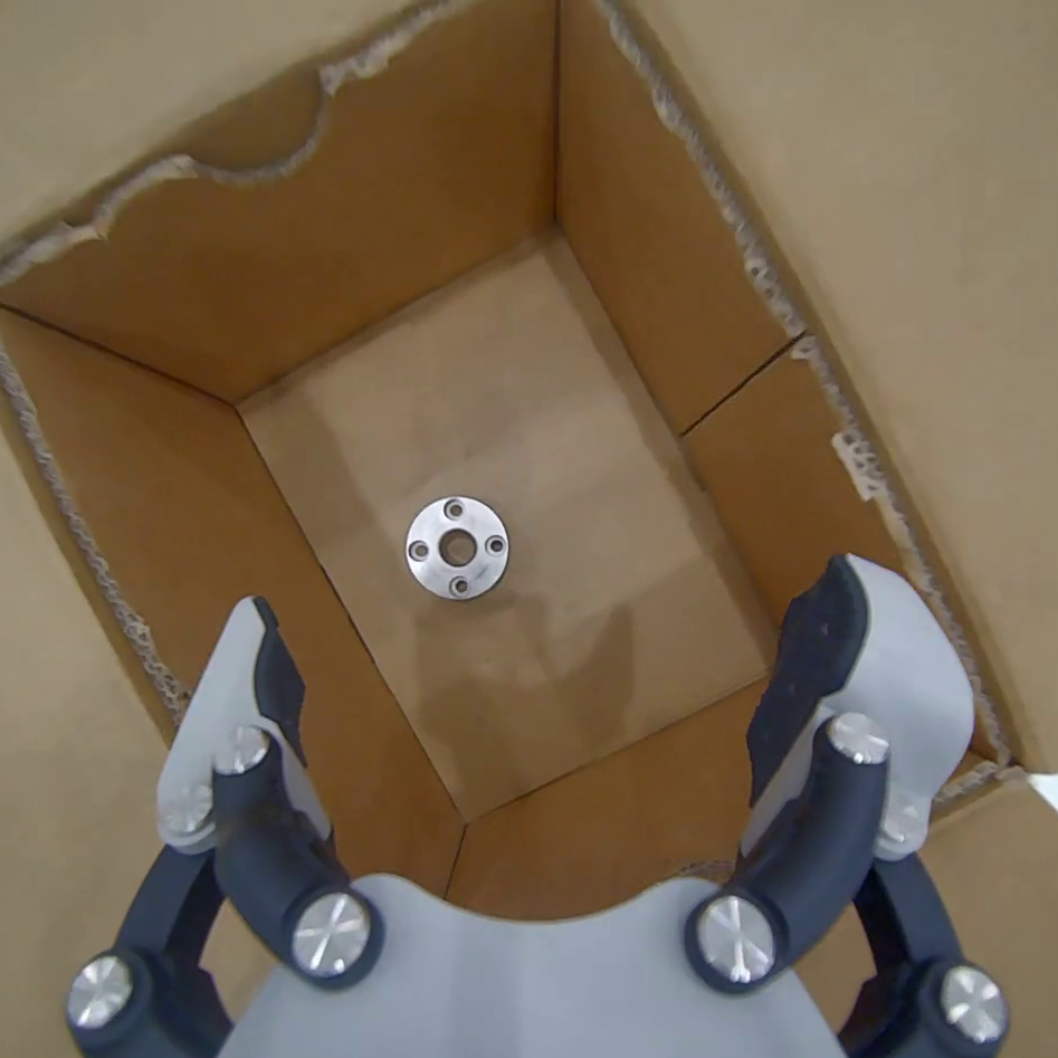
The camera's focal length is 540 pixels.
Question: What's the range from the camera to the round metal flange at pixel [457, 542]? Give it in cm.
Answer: 29.9

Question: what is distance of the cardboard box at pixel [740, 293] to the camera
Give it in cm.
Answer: 16.9

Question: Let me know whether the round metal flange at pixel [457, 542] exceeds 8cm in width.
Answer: No.

